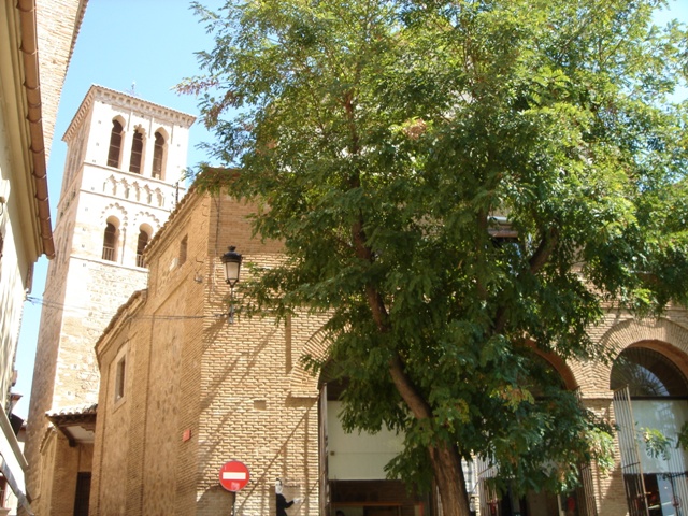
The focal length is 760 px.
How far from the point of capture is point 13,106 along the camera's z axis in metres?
7.87

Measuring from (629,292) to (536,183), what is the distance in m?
1.88

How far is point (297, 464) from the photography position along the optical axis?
38.1 feet

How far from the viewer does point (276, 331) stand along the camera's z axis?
12391 millimetres

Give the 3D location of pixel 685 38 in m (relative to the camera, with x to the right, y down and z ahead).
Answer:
(4.02, -2.59, 8.93)

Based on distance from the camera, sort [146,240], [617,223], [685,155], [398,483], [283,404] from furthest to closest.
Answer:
[146,240]
[398,483]
[283,404]
[685,155]
[617,223]

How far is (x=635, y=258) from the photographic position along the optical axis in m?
7.85

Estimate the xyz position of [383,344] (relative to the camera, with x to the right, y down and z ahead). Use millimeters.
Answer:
(415, 916, 8016)

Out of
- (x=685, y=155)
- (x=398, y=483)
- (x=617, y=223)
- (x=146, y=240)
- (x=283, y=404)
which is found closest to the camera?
(x=617, y=223)

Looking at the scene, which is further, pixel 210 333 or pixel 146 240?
pixel 146 240

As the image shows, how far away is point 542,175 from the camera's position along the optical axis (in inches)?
300

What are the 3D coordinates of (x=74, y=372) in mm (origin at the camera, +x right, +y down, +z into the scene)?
(-11708, 4978, 32938)

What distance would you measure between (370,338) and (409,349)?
1.64 ft

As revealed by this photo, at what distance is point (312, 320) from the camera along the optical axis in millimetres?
12555

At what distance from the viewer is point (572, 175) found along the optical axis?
755cm

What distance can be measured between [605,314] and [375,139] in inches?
287

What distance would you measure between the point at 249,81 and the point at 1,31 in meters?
3.02

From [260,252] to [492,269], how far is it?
242 inches

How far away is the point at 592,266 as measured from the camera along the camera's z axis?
848cm

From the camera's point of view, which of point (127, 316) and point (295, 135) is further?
point (127, 316)

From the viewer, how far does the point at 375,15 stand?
889 centimetres

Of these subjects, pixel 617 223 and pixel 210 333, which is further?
pixel 210 333

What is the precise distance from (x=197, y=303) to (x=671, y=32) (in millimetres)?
8172
